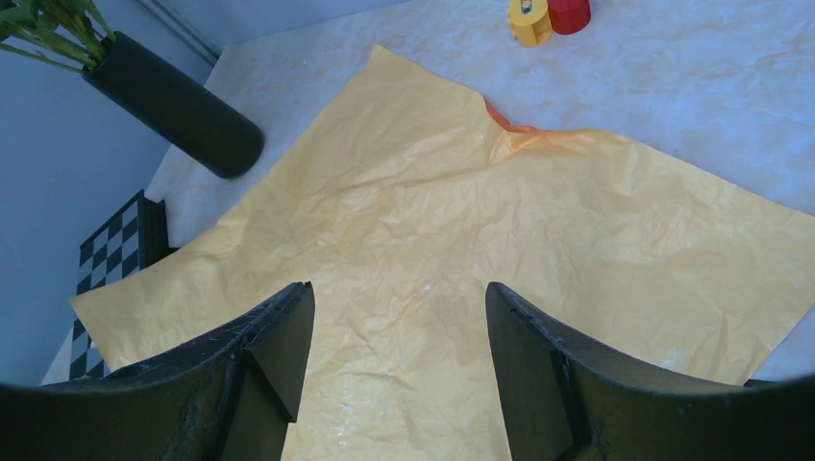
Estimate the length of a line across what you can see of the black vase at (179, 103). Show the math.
Real span ~ 8.3 cm
Opposite edges: (159, 133), (195, 82)
Apparent span = sqrt((195 - 159)**2 + (133 - 82)**2) = 62 px
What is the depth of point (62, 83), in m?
0.678
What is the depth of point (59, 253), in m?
0.693
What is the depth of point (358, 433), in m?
0.362
